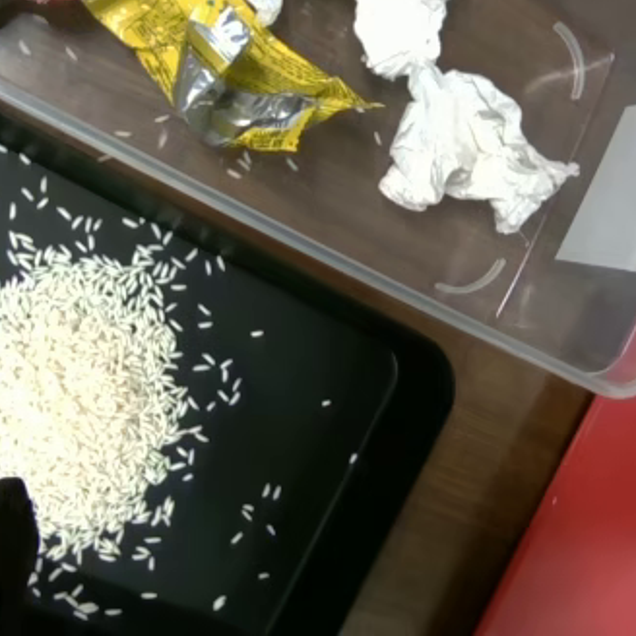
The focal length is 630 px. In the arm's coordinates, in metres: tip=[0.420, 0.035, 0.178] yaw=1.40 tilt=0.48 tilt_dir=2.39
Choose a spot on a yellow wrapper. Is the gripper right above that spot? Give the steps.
Yellow wrapper: at (156, 12)
Where the gripper would land: (222, 342)
Error right in the picture ≈ -0.028 m
Error up in the picture ≈ 0.133 m
Picture right, in the arm's axes = (cos(yaw), sin(yaw)) = (cos(1.40), sin(1.40)) = (0.170, 0.985)
Picture up, in the arm's axes = (-sin(yaw), cos(yaw)) = (-0.985, 0.170)
Move = error right * picture right + error up * picture up = -0.028 * (0.170, 0.985) + 0.133 * (-0.985, 0.170) = (-0.136, -0.005) m
New position = tip + move = (0.420, 0.035) + (-0.136, -0.005) = (0.284, 0.030) m
Length of the move = sqrt((-0.136)^2 + (-0.005)^2) = 0.136 m
Lined up (within 0.02 m)? 0.136 >= 0.02, so no
